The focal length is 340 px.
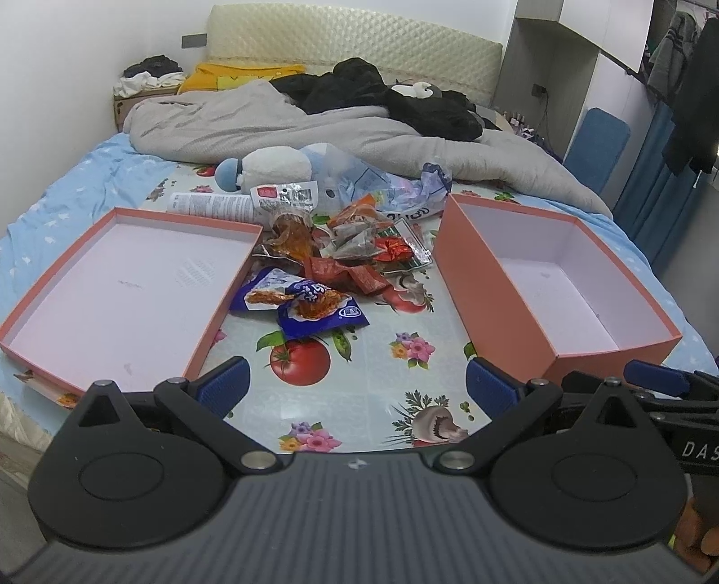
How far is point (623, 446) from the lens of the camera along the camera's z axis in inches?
2.00

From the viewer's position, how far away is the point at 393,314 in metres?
0.45

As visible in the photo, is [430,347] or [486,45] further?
[486,45]

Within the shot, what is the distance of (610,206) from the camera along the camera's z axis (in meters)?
1.95

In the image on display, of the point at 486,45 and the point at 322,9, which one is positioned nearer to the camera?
the point at 322,9

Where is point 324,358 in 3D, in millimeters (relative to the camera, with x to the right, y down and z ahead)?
(-39, 85, 376)

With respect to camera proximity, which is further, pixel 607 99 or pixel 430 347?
pixel 607 99

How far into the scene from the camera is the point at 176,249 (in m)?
0.47

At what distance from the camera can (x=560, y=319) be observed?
49.5 cm

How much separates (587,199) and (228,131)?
42.47 inches

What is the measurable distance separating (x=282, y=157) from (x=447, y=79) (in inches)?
66.75

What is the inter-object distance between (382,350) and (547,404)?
0.32 metres

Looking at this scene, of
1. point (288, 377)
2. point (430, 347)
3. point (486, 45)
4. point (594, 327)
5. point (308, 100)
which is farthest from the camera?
point (486, 45)

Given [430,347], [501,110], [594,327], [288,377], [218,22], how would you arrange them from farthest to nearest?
1. [501,110]
2. [218,22]
3. [594,327]
4. [430,347]
5. [288,377]

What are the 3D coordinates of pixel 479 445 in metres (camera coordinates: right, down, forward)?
(0.026, 0.035, 0.064)

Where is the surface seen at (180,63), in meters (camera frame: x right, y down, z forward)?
(-1.138, -1.406, 1.574)

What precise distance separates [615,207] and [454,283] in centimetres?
235.6

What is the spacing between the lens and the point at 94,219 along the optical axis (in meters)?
0.50

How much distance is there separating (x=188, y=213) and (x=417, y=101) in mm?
872

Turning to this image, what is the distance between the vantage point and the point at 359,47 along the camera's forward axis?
5.276 feet

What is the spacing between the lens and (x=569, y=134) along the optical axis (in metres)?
1.63

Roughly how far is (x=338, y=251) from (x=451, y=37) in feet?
6.21

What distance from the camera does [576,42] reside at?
1.30 meters
